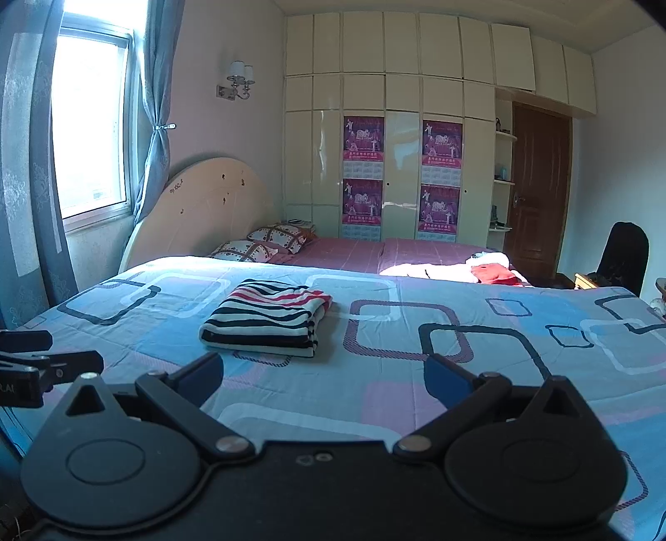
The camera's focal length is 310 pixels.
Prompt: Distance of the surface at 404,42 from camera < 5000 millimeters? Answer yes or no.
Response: yes

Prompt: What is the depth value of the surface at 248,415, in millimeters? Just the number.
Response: 394

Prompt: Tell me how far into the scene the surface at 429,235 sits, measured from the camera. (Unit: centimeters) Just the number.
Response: 296.4

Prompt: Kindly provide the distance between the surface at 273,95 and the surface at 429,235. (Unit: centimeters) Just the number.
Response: 205.4

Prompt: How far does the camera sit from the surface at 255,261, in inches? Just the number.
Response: 65.2

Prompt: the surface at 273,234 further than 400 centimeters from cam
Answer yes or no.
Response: no

